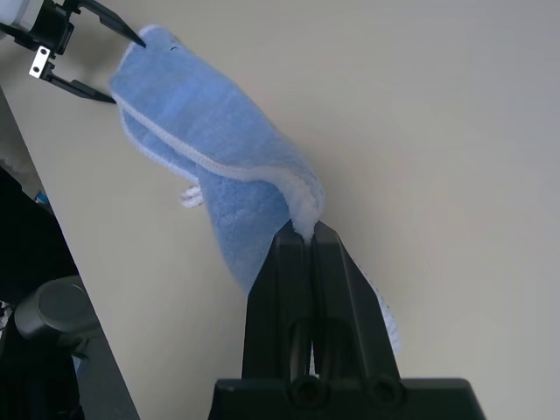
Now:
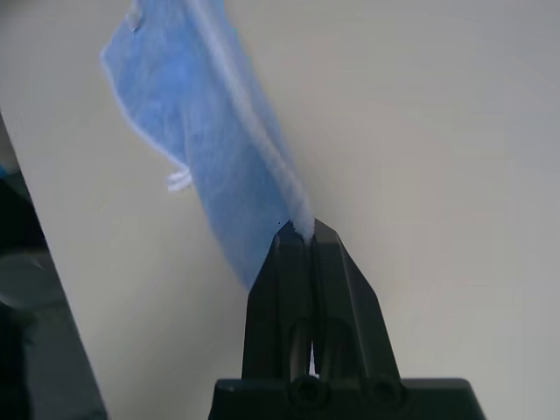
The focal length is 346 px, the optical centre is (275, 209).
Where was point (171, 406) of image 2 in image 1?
out of view
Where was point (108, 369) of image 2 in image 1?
[139, 388]
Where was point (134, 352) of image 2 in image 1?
[162, 369]
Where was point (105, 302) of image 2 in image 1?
[131, 322]
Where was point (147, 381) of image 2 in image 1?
[177, 398]
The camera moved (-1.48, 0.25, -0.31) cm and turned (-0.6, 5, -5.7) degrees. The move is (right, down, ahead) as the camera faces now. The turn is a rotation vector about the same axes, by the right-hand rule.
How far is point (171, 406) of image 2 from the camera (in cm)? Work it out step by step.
Match in image 1: out of view, so can't triangulate
Estimated depth ≈ 24.3 cm
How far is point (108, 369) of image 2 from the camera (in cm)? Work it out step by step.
Match in image 1: (139, 388)
Lens distortion: small
Without the rotation = (139, 388) rotated by (0.6, -5, 5.7) degrees = (86, 374)
Shift in x = 86 - 108 = -22 px
Pixels from centre = 86 - 275 = -189 px
Depth = (focal length · move right - pixels from centre · move ahead) / shift = (346 · (-1.48) - (-189) · (-0.31)) / (-22) = (-512.08 - 58.59) / (-22) = -570.67 / (-22) = 25.9 cm
